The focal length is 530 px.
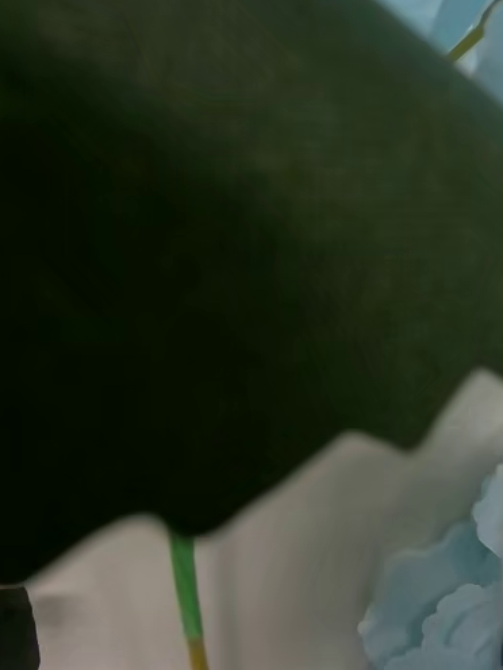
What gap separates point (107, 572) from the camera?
0.376 ft

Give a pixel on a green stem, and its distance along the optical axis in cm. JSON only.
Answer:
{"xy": [194, 635], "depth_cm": 11.6}

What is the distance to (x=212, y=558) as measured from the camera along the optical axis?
11.7 centimetres

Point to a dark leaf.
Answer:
[222, 249]

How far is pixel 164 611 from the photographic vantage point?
0.381ft

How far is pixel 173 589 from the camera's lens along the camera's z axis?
116mm

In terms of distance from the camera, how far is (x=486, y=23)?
5.27 inches

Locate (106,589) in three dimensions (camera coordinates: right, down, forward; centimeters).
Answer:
(-3.1, 5.5, 11.5)

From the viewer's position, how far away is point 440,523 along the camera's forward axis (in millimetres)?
121

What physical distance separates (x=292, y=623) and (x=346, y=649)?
0.014 m

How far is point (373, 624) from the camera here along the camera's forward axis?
0.388 feet

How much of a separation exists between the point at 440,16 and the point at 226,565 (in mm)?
144

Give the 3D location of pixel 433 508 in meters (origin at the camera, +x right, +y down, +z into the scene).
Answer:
(0.043, 0.041, 0.122)

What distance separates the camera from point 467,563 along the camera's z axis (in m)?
0.120

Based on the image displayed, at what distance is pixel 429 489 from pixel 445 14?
11.9 cm

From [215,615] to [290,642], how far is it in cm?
1.8
